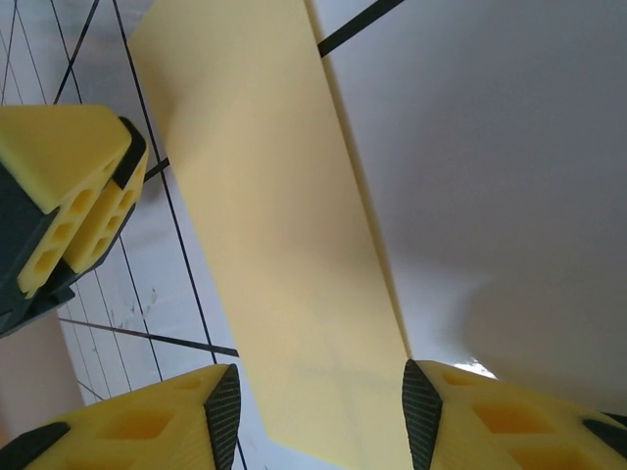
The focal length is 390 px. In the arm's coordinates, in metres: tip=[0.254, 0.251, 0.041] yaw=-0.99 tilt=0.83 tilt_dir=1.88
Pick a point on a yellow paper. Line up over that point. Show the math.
Yellow paper: at (231, 73)
Going straight down, the gripper lands at: (396, 336)
Gap right in the picture: about -0.072 m
Gap up in the picture: about 0.080 m
Picture right, in the arm's axes = (cos(yaw), sin(yaw)) = (cos(-0.99), sin(-0.99)) = (0.549, -0.836)
Picture up, in the arm's axes = (-sin(yaw), cos(yaw)) = (0.836, 0.549)
Move = gap right * picture right + gap up * picture up = -0.072 * (0.549, -0.836) + 0.080 * (0.836, 0.549) = (0.027, 0.104) m
New position = tip + move = (0.254, 0.251) + (0.027, 0.104) = (0.281, 0.355) m
Distance to move = sqrt(0.027^2 + 0.104^2) = 0.107 m
Lined up before moving (within 0.02 m)? 0.107 >= 0.02, so no
